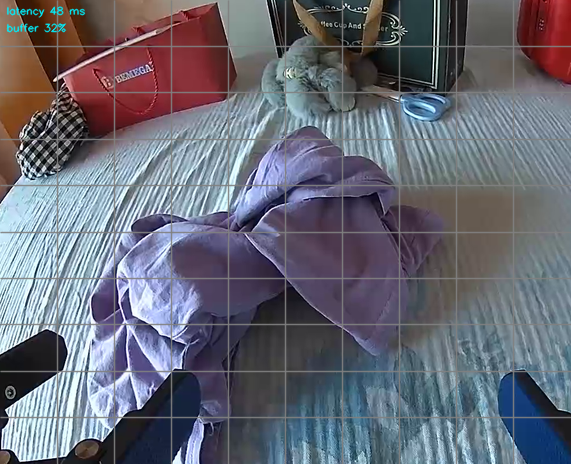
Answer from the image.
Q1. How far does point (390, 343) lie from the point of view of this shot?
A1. approx. 9.4 inches

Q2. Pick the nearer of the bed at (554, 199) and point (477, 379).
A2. point (477, 379)

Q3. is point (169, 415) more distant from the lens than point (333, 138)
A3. no

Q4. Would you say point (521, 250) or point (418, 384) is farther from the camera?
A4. point (521, 250)

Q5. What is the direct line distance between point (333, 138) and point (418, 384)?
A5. approx. 11.5 inches

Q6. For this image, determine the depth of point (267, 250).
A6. approx. 8.8 inches

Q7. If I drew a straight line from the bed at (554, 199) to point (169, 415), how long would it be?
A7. approx. 14.6 inches

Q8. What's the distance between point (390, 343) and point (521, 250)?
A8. approx. 5.7 inches

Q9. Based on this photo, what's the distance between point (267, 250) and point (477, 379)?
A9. approx. 6.5 inches

